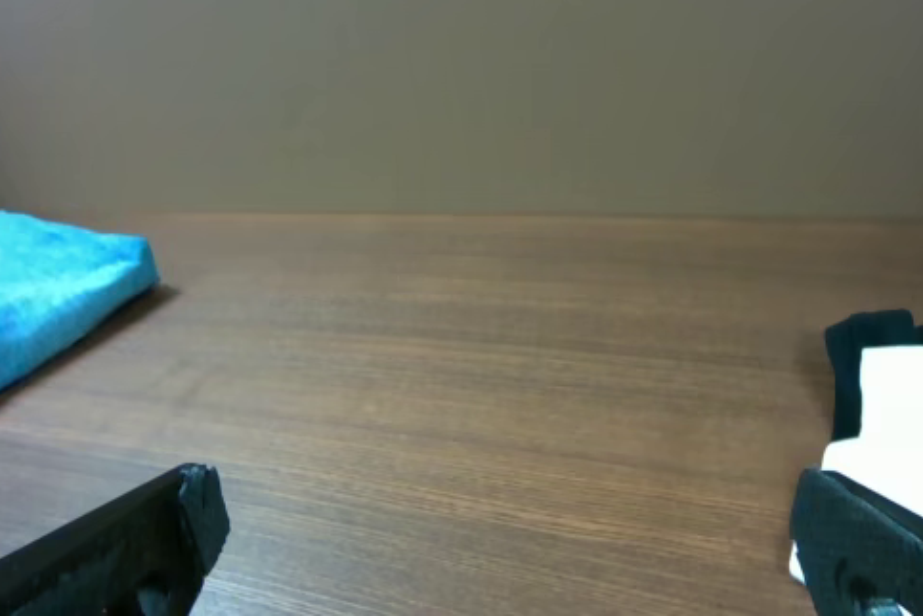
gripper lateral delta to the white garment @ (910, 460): Right: 18.4 cm.
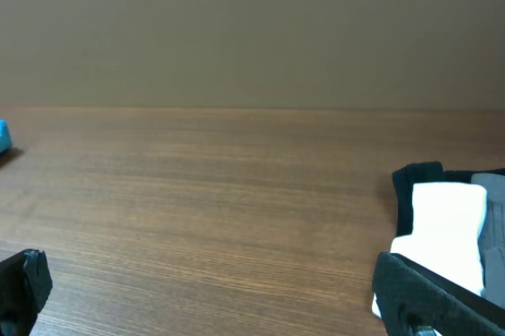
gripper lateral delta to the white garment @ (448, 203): Right: 21.1 cm.
